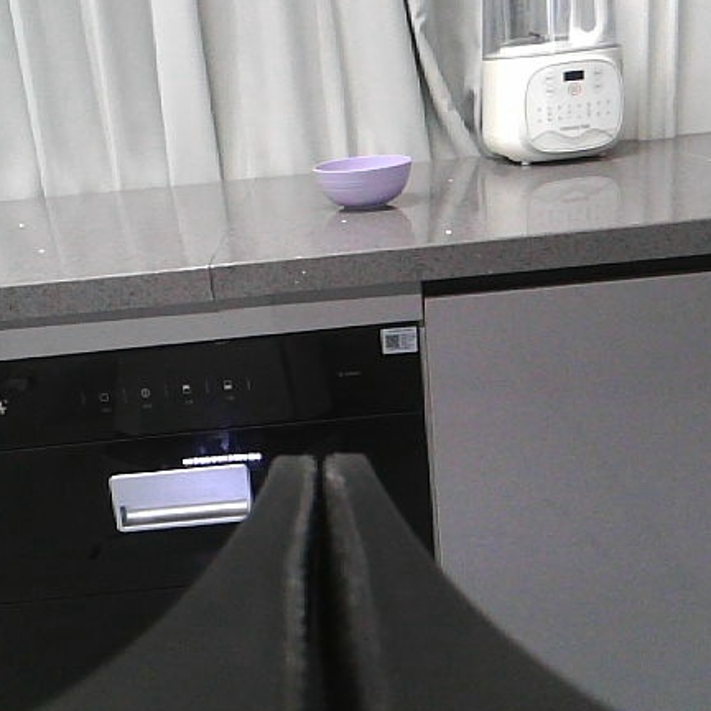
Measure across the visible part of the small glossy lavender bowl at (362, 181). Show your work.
Physical span ≈ 11.4 cm
Edges: (319, 186), (406, 178)
Apparent span = sqrt((406 - 319)^2 + (186 - 178)^2) = 87 px
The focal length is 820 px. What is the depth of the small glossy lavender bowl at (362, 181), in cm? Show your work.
Depth = focal length * physical span / apparent span = 820 * 11.4 / 87 = 107.4 cm
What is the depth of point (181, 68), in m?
1.44
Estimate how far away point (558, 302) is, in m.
0.91
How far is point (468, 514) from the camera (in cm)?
99.9
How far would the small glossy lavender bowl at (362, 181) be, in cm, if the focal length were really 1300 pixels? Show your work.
Depth = focal length * physical span / apparent span = 1300 * 11.4 / 87 = 170.3 cm
